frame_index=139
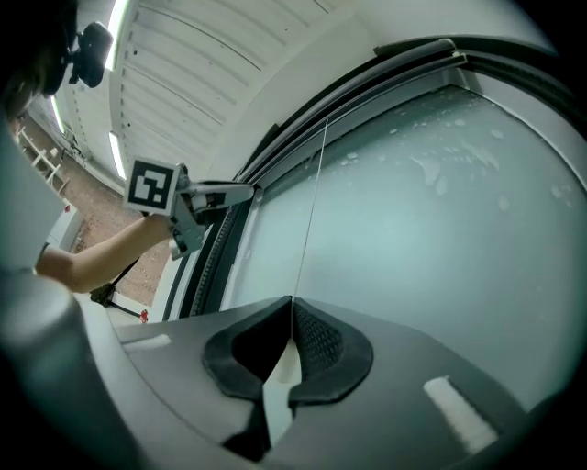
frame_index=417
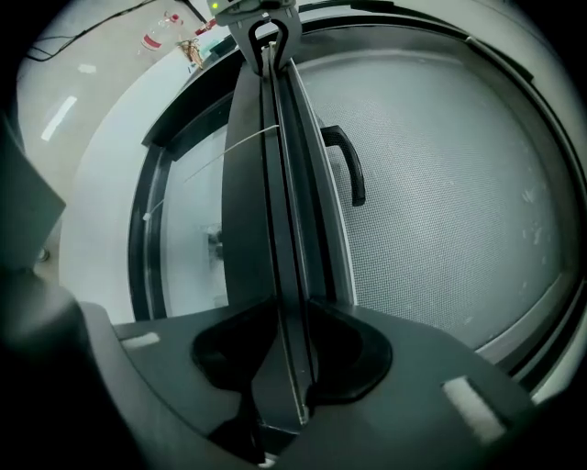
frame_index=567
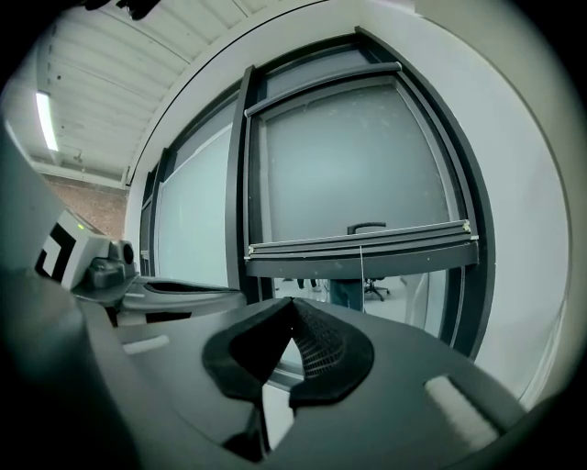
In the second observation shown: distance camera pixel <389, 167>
17.7 cm.

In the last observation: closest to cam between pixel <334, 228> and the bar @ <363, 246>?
The bar @ <363, 246>.

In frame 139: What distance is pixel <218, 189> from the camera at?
19.8 cm.

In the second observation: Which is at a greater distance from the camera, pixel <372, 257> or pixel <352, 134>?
Pixel <352, 134>.

